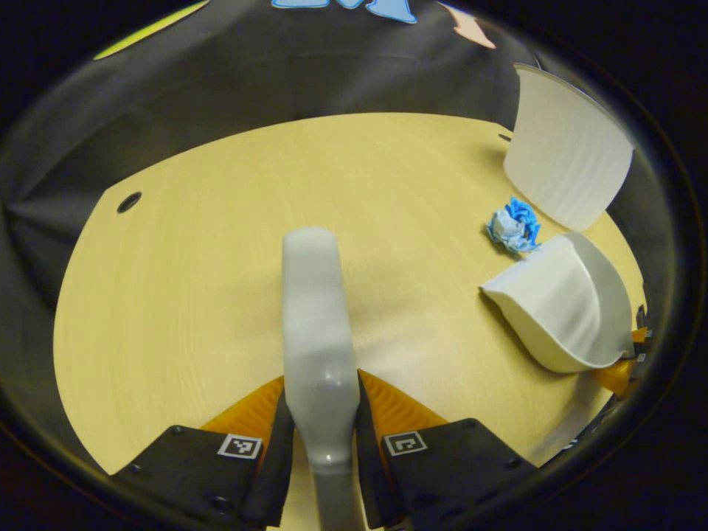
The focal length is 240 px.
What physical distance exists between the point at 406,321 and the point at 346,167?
0.231m

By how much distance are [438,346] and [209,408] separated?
18.3cm

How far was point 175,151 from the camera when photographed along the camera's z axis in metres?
0.327

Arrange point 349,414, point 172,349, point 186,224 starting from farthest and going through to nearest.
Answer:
point 186,224 > point 172,349 > point 349,414

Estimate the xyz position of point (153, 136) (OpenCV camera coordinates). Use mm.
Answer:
(-371, -292, 261)

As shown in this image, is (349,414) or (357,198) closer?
(349,414)

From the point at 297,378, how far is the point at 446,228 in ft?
0.691

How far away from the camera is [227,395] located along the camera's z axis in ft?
0.426

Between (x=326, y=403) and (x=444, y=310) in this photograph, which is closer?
(x=326, y=403)

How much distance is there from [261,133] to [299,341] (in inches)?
17.43

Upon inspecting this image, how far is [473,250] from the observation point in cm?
21.9

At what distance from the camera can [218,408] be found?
12.2 centimetres

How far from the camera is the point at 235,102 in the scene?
0.976 ft

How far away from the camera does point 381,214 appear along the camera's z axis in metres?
0.240

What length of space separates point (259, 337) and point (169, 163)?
0.448 meters

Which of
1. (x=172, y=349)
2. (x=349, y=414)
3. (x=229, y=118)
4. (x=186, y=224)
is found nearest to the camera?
(x=349, y=414)

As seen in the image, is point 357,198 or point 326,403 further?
point 357,198

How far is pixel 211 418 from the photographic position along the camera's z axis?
0.380 feet

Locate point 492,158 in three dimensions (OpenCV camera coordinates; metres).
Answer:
(0.271, -0.226, 0.348)

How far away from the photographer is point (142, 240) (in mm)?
210

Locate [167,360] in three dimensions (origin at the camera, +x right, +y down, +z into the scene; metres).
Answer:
(-0.154, 0.092, 0.137)

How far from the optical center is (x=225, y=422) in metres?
0.071

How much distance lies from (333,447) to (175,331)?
0.166 m
